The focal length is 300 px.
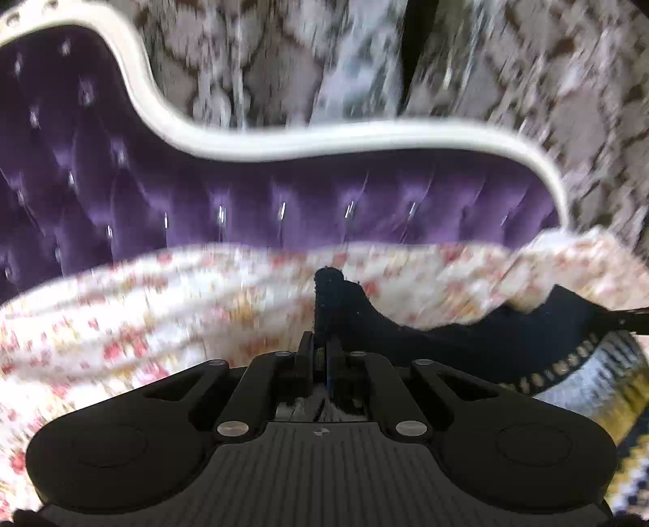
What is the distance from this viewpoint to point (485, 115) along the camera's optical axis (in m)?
0.404

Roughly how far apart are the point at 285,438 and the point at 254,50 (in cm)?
52.2

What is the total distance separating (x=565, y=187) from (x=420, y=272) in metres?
0.435

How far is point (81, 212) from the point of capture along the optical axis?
0.344 metres

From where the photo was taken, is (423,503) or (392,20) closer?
(423,503)

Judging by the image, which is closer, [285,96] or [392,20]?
[392,20]

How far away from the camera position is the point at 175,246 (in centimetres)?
41.2

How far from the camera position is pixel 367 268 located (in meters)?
0.362

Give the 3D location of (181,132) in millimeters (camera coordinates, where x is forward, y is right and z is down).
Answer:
(383, -208, -206)

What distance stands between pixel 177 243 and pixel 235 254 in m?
0.103

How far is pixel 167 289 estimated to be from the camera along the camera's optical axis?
11.82 inches

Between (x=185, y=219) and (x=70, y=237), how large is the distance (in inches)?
7.89

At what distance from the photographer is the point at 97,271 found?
1.142 ft

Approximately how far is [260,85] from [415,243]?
0.347 m

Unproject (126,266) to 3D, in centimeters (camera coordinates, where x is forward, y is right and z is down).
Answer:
(35.3, -26.5, -0.6)

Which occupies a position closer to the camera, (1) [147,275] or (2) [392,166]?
(1) [147,275]

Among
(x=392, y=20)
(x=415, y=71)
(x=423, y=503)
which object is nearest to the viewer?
(x=423, y=503)

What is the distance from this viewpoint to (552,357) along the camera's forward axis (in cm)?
20.4

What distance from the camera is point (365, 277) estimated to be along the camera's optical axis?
342mm

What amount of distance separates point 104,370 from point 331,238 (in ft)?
1.099

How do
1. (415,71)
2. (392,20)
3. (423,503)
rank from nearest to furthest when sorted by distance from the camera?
1. (423,503)
2. (392,20)
3. (415,71)

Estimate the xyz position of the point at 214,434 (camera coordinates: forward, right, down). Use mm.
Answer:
(57, -24, 37)

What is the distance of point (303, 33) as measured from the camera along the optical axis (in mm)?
324
